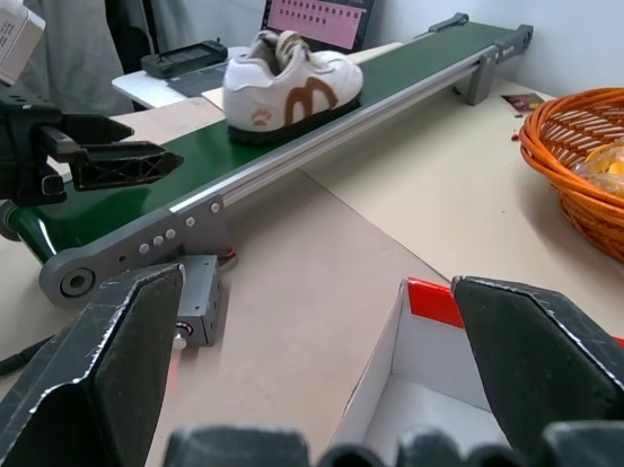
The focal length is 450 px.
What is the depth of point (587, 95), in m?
0.43
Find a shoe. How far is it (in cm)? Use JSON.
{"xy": [284, 90], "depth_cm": 36.0}
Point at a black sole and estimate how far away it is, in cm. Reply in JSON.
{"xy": [282, 135], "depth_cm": 38.2}
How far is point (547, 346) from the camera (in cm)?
7.1
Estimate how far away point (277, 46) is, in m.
0.37
